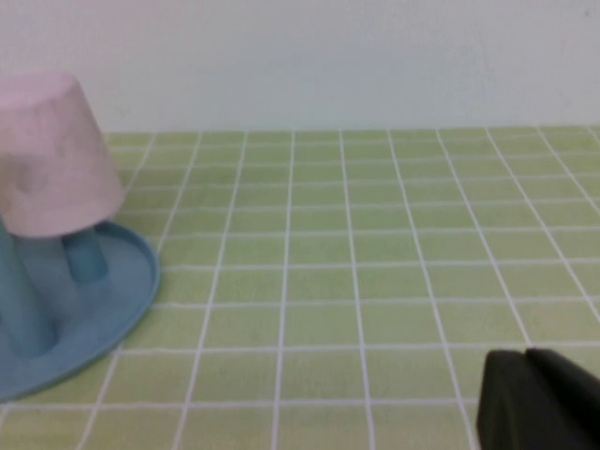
nearer the camera? the spot at (151, 284) or the spot at (13, 366)
Use a full sentence.
Answer: Looking at the spot at (151, 284) and the spot at (13, 366), the camera sits closer to the spot at (13, 366).
Need the farther of the spot at (51, 35) and the spot at (111, 187) from the camera. Use a full sentence.
Answer: Given the spot at (51, 35) and the spot at (111, 187), the farther one from the lens is the spot at (51, 35).
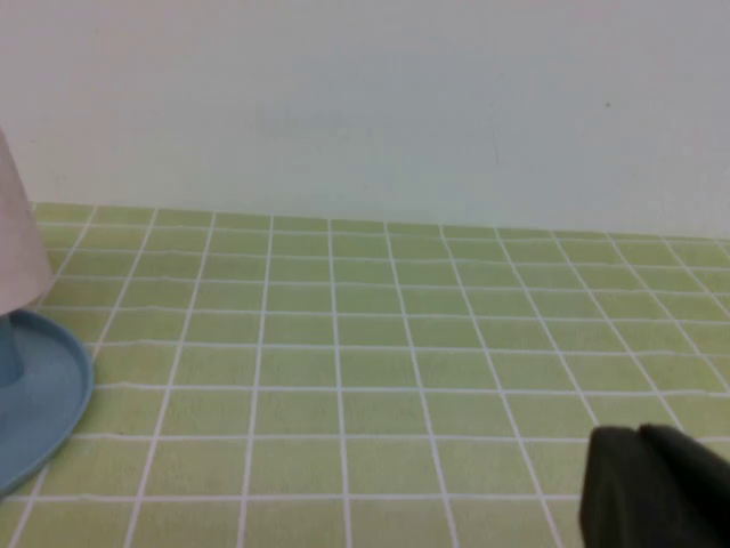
Need the farther of the spot at (525, 164) and the spot at (201, 303) from the camera. Use a full sentence.
Answer: Given the spot at (525, 164) and the spot at (201, 303), the farther one from the lens is the spot at (525, 164).
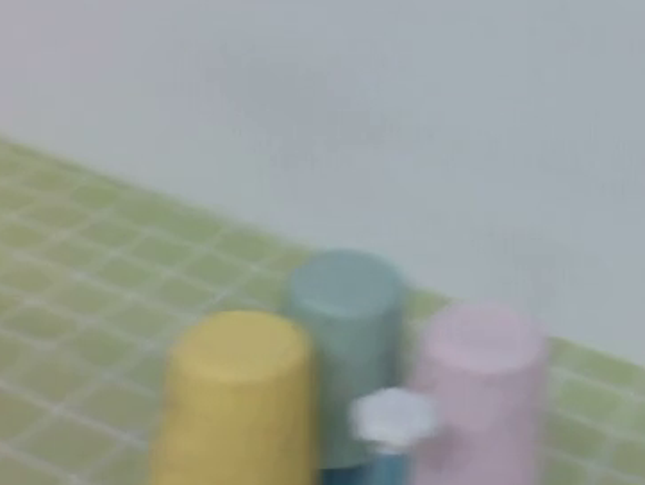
Need the farther of the spot at (547, 251) and the spot at (461, 391) from the camera. Use a full sentence.
Answer: Given the spot at (547, 251) and the spot at (461, 391), the farther one from the lens is the spot at (547, 251).
